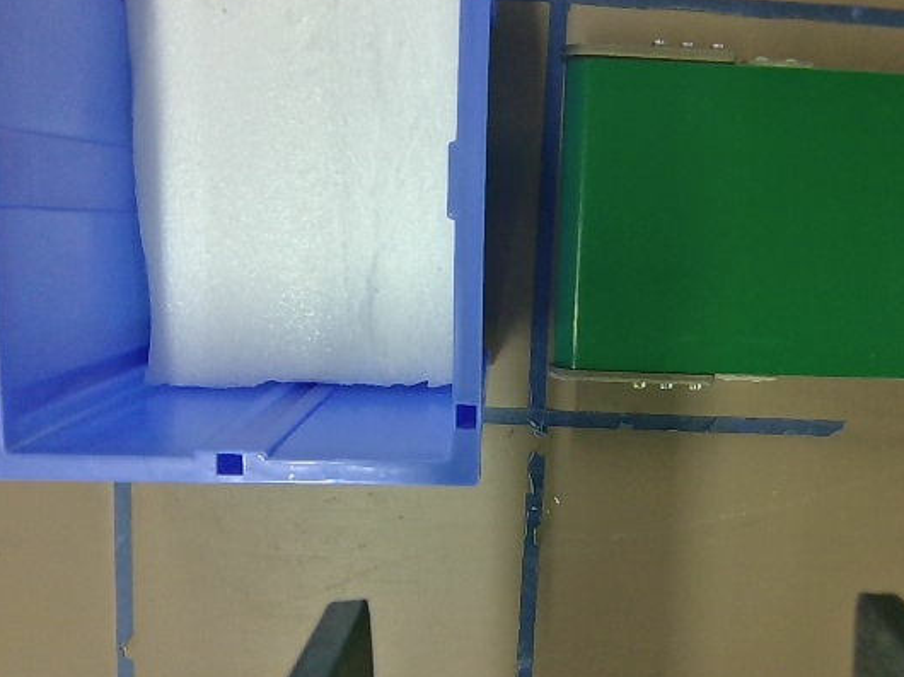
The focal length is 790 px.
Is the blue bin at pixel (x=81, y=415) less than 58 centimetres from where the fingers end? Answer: Yes.
